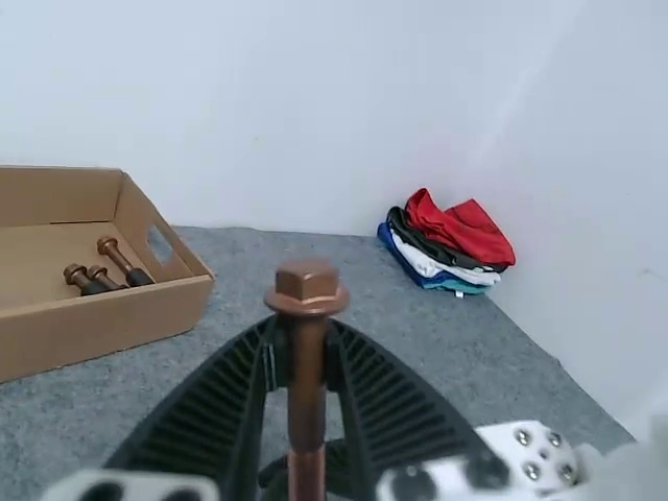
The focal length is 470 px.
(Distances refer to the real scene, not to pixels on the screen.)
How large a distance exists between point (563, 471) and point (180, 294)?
12.88 inches

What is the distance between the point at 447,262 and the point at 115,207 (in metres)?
0.460

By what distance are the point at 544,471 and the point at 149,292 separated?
31.4 centimetres

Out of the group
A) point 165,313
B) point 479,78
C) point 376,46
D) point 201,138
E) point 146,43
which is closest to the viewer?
point 165,313

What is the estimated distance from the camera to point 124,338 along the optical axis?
391mm

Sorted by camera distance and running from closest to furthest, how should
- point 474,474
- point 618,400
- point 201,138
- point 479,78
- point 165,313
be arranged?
point 474,474 → point 165,313 → point 201,138 → point 618,400 → point 479,78

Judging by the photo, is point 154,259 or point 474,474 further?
point 154,259

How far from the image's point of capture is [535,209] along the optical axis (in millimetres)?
732

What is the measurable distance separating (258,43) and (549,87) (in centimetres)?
45.7

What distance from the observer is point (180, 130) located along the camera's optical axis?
0.515 metres

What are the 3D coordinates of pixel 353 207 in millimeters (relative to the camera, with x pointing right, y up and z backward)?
(33, 68, -732)

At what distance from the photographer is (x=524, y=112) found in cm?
74.4

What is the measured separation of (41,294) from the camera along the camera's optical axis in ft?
1.338

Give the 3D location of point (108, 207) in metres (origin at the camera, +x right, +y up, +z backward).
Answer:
(-0.244, 0.048, -0.514)

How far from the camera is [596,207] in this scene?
65.8 centimetres

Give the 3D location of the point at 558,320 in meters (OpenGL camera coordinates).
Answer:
(0.337, -0.104, -0.704)

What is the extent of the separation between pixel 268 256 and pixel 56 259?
242mm

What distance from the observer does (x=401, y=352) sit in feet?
1.848

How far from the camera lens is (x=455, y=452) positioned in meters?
0.077

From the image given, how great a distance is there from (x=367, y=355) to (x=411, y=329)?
0.525m

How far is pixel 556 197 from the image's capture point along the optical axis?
0.704m

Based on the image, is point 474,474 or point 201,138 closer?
point 474,474
